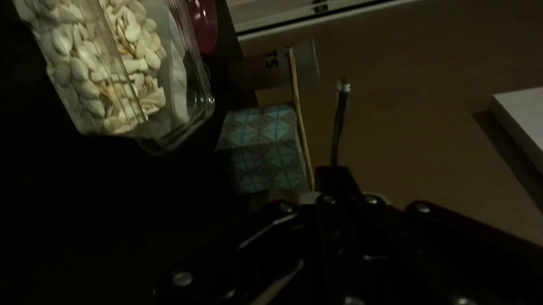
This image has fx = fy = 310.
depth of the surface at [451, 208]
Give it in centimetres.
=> 54.8 centimetres
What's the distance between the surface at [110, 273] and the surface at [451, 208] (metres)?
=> 0.534 metres
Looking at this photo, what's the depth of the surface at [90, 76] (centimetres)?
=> 21.4 centimetres
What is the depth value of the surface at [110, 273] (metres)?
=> 0.252 metres
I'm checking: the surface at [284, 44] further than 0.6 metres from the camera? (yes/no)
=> yes
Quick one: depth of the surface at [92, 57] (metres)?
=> 0.217 metres
